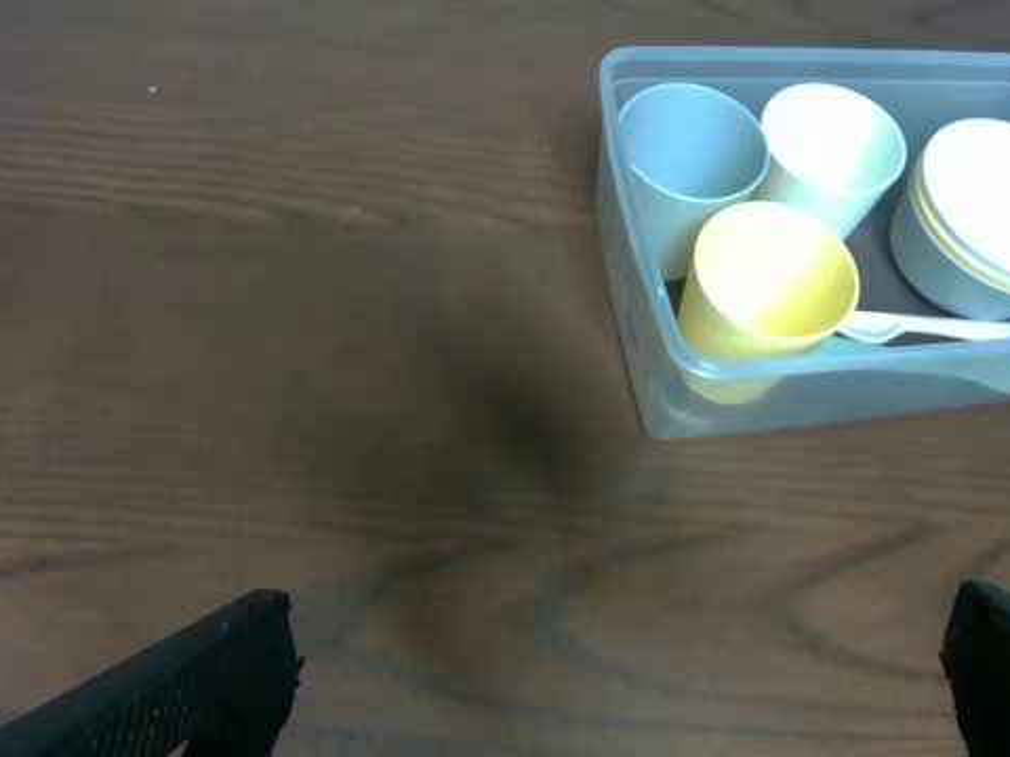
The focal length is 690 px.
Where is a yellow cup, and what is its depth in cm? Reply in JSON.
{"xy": [773, 282], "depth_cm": 33.9}
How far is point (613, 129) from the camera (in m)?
0.315
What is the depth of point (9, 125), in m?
0.377
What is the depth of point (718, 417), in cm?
31.0
